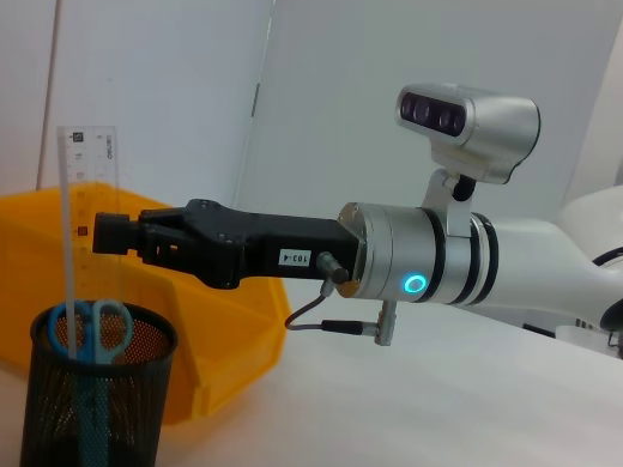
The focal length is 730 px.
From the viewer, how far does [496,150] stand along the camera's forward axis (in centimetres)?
40.1

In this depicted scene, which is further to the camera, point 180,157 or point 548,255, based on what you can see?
point 180,157

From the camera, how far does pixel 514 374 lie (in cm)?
73.0

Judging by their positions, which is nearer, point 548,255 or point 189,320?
point 548,255

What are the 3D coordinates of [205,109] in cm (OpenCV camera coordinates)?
(-11.9, -14.0, 81.5)

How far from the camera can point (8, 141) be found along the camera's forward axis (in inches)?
21.35

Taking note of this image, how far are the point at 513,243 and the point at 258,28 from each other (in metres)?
0.52

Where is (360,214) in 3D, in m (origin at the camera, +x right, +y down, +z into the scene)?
(0.029, -0.011, 0.435)

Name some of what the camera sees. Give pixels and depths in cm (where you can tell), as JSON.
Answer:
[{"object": "upright ruler", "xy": [85, 235]}, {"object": "scissors", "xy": [91, 335], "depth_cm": 41.6}]

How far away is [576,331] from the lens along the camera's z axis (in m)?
2.24

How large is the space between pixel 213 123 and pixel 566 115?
39.9 cm

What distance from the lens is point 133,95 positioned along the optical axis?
67.3 centimetres

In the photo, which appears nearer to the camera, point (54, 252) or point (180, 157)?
point (54, 252)

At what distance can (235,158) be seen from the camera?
3.074 feet

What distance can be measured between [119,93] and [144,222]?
0.916ft

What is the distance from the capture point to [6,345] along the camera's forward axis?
547 millimetres

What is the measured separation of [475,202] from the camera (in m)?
0.89

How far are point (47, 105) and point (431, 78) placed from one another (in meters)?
0.46
